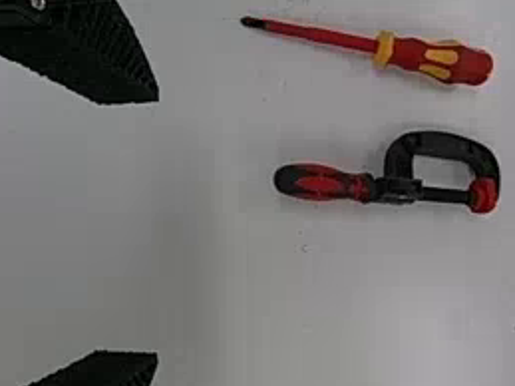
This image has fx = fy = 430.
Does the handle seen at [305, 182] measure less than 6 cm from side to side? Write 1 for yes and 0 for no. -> 1
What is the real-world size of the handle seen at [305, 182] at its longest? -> I make the handle seen at [305, 182] about 7.4 cm.
